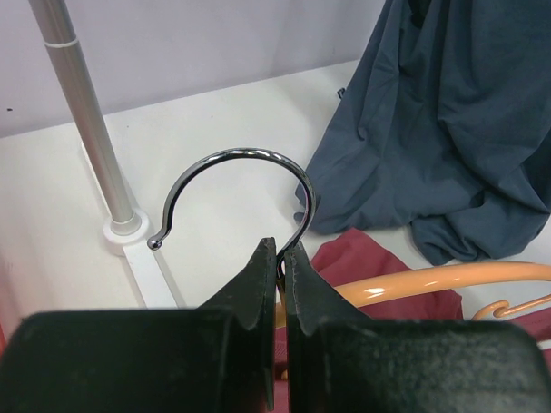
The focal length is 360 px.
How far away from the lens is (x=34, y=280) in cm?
40.9

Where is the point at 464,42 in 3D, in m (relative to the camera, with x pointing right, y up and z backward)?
(0.235, 0.204, -0.432)

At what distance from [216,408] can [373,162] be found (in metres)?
0.51

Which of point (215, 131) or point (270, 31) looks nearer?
point (215, 131)

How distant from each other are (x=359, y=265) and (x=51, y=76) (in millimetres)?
528

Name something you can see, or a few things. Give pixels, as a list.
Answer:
- metal hook (237, 155)

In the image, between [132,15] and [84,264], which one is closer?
[84,264]

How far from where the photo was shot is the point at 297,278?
0.10 m

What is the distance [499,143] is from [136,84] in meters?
0.56

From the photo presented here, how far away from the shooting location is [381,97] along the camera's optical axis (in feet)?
1.65

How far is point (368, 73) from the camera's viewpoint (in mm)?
505

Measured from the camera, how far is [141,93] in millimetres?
619

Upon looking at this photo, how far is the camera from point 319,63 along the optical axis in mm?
754

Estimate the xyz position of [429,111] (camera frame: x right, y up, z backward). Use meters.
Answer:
(0.227, 0.140, -0.516)

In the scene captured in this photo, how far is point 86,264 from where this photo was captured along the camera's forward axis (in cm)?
42.5

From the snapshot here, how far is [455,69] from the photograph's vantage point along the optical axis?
0.46 metres

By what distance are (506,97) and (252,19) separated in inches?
16.69
